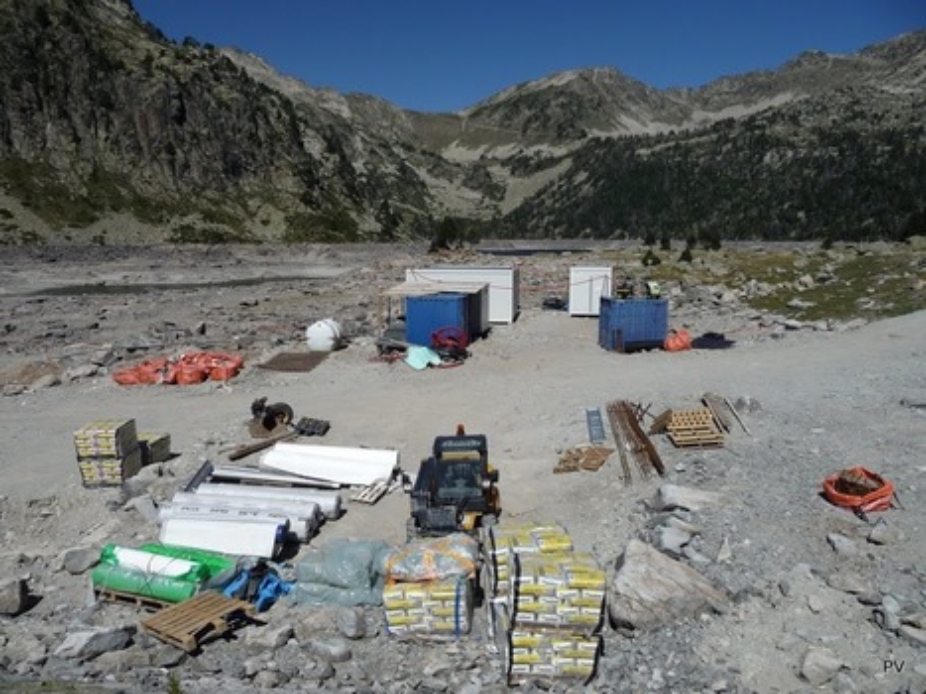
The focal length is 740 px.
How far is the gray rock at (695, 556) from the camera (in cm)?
964.1
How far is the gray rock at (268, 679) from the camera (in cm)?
812.5
